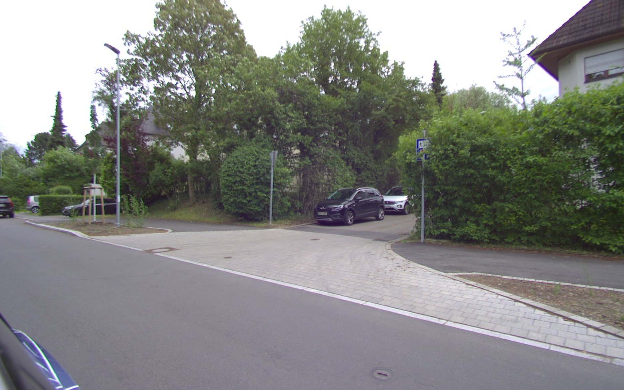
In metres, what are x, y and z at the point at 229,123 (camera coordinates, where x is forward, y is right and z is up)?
(17.58, -4.36, 3.65)

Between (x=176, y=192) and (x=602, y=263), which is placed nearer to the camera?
(x=602, y=263)

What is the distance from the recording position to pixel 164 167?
78.2 feet

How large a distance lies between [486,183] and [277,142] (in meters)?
9.87

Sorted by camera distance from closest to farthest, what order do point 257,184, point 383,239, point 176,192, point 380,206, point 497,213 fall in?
point 497,213 < point 383,239 < point 257,184 < point 380,206 < point 176,192

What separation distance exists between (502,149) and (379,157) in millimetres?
13202

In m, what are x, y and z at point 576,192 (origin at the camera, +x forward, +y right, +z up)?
(7.31, 5.74, 0.05)

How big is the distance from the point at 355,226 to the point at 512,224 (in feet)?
20.6

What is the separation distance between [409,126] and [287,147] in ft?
28.6

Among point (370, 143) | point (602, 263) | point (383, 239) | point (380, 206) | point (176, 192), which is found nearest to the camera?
point (602, 263)

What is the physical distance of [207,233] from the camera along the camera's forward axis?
12547 mm

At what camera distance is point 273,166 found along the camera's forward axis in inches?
557

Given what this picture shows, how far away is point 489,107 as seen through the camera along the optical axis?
9.27 m

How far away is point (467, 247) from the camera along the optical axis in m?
8.56

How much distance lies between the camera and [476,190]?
8969 mm

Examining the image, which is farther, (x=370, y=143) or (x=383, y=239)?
(x=370, y=143)

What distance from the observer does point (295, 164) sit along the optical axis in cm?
1672

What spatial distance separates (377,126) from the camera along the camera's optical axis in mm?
22208

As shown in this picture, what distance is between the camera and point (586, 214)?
24.5ft

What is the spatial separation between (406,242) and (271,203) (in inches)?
272

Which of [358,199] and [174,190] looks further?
[174,190]

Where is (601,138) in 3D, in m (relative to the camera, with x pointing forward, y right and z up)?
(7.28, 6.26, 1.18)

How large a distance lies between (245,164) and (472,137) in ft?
30.5
